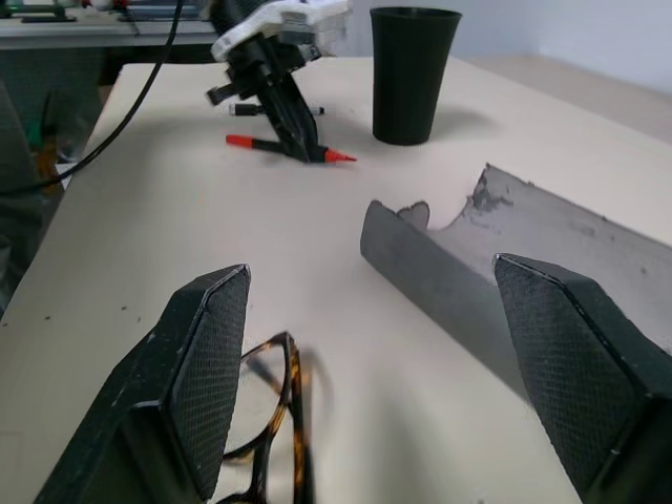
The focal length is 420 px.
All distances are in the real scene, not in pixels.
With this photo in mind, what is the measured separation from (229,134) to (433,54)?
0.674 ft

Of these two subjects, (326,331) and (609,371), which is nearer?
(609,371)

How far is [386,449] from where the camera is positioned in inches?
6.28

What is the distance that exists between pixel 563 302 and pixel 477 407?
11.8 cm

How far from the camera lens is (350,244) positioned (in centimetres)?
27.0

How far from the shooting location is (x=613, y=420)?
2.40 inches

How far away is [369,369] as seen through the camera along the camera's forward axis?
190 mm

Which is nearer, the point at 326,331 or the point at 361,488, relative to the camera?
the point at 361,488

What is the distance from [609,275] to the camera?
0.23 m

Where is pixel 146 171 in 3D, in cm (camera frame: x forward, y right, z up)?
(34.2, -15.6, 6.6)

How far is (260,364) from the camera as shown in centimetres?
18.9

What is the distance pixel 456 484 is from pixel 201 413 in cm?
12.1

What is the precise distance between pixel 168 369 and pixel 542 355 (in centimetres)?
6.8

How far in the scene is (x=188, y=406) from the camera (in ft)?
0.20

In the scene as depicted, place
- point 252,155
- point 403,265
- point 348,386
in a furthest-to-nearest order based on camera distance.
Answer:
point 252,155
point 403,265
point 348,386

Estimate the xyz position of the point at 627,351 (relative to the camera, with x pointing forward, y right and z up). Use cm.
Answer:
(6.1, 4.4, -1.5)

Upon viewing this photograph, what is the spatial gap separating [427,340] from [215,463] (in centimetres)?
14.9

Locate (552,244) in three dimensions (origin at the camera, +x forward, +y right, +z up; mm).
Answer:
(250, 132, 4)

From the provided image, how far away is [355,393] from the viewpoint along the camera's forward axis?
18.0 cm

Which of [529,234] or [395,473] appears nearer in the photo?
[395,473]

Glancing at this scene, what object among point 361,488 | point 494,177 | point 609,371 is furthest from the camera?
point 494,177

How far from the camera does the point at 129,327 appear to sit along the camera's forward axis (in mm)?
206

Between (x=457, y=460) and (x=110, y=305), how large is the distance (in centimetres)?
18.3
